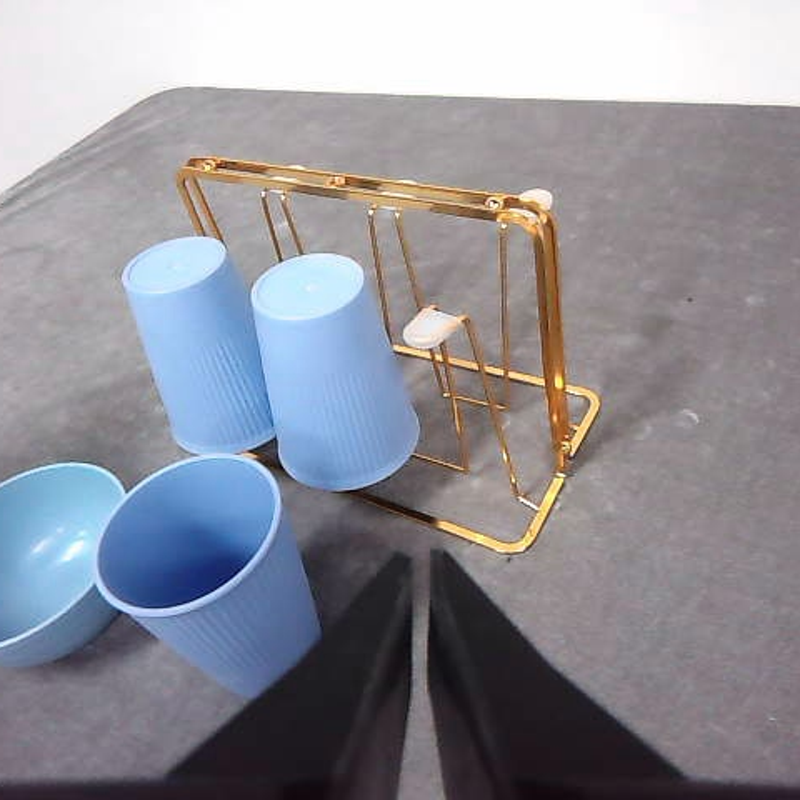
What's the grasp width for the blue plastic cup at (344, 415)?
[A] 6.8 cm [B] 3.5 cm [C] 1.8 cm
[A]
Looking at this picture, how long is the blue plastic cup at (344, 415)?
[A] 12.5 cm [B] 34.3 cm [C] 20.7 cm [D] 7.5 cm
[A]
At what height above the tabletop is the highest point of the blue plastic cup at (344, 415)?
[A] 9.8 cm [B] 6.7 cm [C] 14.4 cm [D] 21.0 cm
[C]
